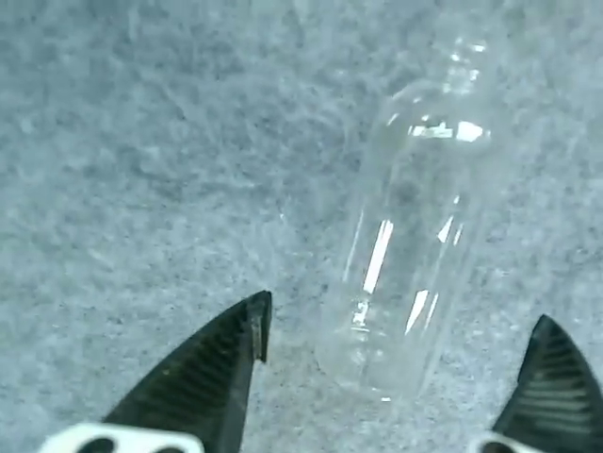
(1) the depth at pixel (220, 142) in cm?
Solution: 14
(2) Depth to pixel (5, 283), please. I need it in cm.
Solution: 15
(3) At what distance from the camera does pixel (480, 212) appear in cm?
Solution: 15
(4) how far pixel (220, 142) from pixel (5, 283)
I need it in cm.
Solution: 9
(5) How far is pixel (511, 301) from me, looking through this camera in cm?
Solution: 16
